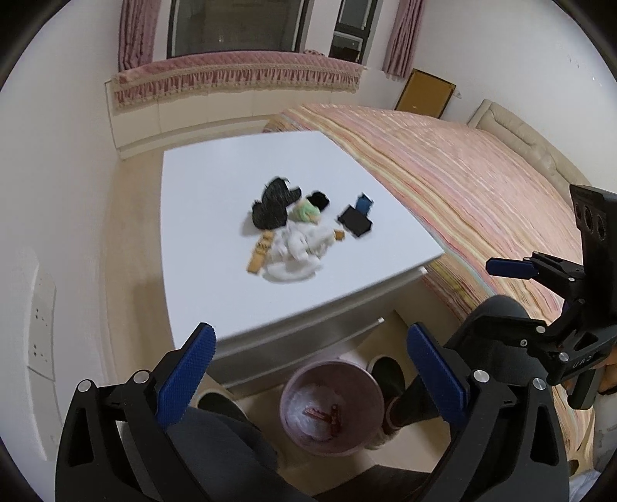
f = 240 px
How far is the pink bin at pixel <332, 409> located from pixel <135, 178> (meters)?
Somewhere around 1.503 meters.
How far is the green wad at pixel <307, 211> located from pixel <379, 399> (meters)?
Somewhere around 0.393 meters.
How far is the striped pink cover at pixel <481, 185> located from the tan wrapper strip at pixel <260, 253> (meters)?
Somewhere around 0.890 meters.
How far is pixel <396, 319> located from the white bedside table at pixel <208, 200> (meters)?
Somewhere around 0.712 meters.
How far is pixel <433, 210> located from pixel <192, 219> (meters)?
Somewhere around 0.538 meters.
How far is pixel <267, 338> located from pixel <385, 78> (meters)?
Somewhere around 3.201 meters.
